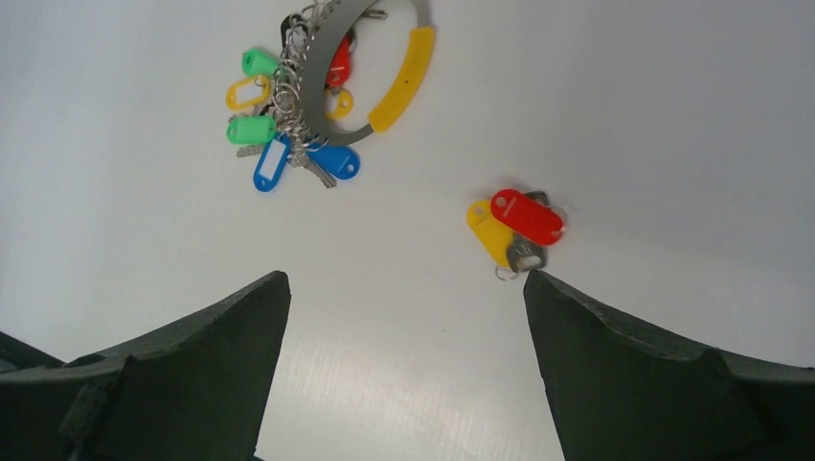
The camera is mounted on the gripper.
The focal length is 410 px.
[request] Which is closer, the red-headed key seen at 530,218 or the red tag seen at 340,64, to the gripper fingertips?
A: the red tag
B: the red-headed key
[reply] B
